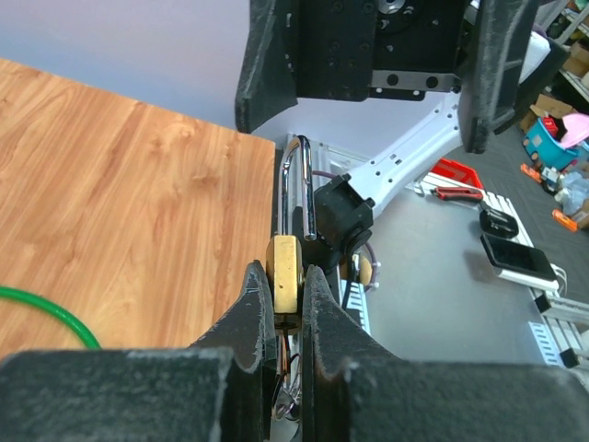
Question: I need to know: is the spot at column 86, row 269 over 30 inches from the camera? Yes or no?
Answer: No.

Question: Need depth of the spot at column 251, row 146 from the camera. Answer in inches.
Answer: 29

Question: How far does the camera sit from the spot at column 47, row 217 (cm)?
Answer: 50

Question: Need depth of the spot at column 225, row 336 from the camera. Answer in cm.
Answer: 8

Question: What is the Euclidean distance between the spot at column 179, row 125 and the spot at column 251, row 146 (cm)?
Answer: 13

